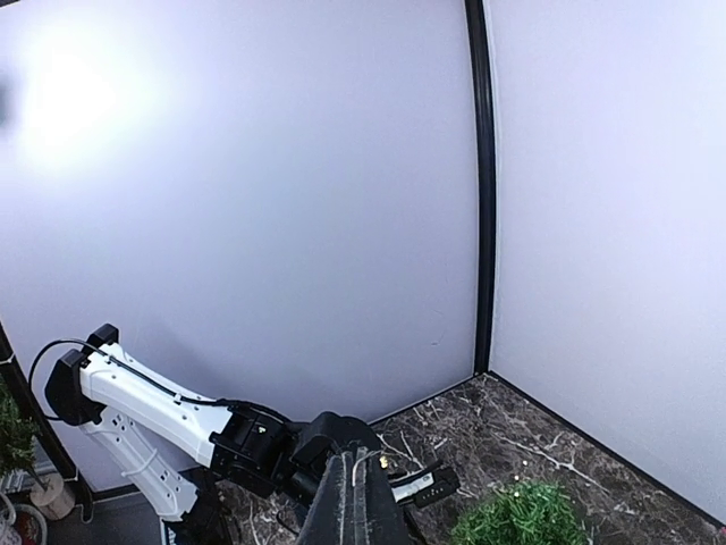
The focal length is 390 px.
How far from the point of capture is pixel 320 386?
79.8 centimetres

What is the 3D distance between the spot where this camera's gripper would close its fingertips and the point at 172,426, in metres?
0.34

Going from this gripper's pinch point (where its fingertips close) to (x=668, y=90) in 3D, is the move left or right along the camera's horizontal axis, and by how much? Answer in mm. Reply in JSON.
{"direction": "right", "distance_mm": 488}

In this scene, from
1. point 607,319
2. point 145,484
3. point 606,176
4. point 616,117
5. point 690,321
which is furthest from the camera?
point 607,319

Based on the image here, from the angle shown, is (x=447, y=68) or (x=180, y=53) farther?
(x=447, y=68)

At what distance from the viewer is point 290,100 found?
0.61 meters

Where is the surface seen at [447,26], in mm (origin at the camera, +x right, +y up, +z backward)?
(201, 521, -693)

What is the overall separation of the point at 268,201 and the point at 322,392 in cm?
41.6

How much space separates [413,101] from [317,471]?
66.2 centimetres

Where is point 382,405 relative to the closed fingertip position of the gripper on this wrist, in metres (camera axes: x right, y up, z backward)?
(0.072, -0.266, -0.803)

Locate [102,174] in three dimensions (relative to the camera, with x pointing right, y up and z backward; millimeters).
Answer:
(-391, 155, -509)

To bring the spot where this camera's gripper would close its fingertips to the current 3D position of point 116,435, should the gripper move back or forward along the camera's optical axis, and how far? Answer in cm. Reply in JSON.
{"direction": "forward", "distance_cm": 30.7}

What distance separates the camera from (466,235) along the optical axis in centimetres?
86.4

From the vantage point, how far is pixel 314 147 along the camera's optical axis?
0.65 m

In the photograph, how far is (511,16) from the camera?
638 mm

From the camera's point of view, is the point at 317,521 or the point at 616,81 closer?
the point at 317,521

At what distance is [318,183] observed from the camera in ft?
2.21

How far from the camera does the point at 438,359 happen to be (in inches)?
36.66

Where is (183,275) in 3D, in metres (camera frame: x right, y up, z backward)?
(-0.285, -0.003, -0.614)

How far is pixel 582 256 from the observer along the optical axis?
660 mm

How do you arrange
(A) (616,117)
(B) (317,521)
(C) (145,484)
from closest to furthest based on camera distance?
(B) (317,521) < (C) (145,484) < (A) (616,117)

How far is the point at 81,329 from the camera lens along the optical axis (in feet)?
1.81

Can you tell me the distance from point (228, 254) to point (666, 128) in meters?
0.76

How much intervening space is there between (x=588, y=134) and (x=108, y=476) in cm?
115.3

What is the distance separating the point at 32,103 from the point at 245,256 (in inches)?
17.89

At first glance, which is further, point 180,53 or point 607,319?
point 607,319

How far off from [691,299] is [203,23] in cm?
90.7
